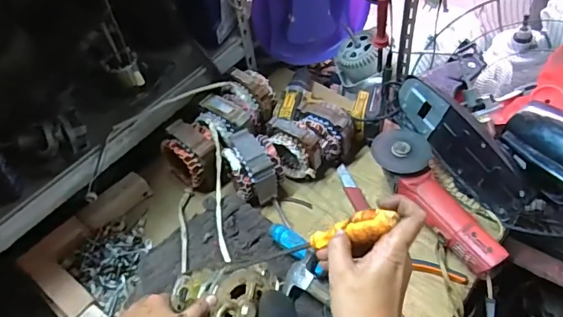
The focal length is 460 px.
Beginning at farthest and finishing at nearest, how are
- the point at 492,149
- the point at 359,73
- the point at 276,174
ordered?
the point at 359,73, the point at 276,174, the point at 492,149

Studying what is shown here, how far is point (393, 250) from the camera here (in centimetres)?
37.4

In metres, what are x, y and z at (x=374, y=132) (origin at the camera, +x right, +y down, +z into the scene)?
(0.174, -0.050, 0.854)

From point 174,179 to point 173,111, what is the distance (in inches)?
5.36

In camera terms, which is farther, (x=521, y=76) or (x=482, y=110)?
(x=521, y=76)

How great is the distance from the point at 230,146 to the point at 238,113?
2.77 inches

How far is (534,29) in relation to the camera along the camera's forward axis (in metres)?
0.952

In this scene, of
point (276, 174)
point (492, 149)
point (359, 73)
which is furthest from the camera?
point (359, 73)

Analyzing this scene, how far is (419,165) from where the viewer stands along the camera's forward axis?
75.5 cm

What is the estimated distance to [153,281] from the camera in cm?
74.3

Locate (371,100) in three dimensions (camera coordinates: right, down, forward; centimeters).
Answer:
(17.2, -11.1, 86.6)

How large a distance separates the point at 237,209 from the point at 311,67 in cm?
62.4

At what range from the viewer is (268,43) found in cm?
105.2

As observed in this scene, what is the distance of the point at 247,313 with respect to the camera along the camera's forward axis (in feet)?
1.945

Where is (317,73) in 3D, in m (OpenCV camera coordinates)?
(0.097, -0.226, 1.222)

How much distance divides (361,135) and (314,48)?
0.985 ft

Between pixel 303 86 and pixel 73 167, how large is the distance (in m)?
0.456

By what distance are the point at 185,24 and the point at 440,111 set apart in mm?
511

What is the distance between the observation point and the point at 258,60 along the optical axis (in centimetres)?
110.4

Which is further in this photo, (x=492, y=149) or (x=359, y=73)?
(x=359, y=73)

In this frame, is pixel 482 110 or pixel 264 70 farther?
pixel 264 70

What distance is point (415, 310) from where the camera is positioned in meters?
0.669

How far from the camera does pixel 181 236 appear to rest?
2.565 ft
